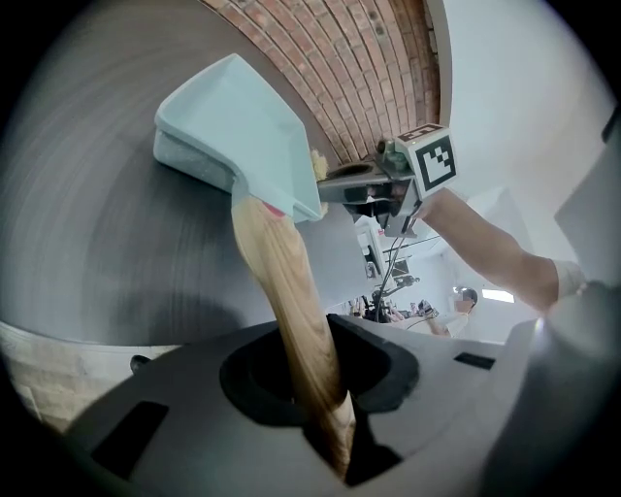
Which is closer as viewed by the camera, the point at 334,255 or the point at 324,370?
the point at 324,370

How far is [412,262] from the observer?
3.29 metres

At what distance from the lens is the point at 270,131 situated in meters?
0.17

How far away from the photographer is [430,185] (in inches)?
5.27

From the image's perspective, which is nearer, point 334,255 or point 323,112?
point 334,255

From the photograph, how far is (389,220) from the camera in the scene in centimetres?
19.8

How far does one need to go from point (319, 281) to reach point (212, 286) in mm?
149

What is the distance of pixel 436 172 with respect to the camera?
12.5 centimetres

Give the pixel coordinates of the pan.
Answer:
[233, 127]

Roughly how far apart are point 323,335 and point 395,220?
188 millimetres

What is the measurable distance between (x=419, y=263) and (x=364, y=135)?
144.75 inches

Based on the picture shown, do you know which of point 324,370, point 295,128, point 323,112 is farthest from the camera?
point 323,112

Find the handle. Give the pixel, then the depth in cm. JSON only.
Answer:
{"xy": [286, 282], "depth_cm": 8.0}

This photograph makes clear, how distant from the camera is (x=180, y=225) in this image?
2.59 inches

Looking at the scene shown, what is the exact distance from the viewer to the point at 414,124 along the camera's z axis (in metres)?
0.60

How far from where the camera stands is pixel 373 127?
0.64m

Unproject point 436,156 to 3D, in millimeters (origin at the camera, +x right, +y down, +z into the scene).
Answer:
(135, -97, 116)

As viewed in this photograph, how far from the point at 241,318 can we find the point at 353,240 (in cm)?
44.0

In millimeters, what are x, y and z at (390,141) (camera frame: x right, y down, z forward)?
(107, -143, 161)
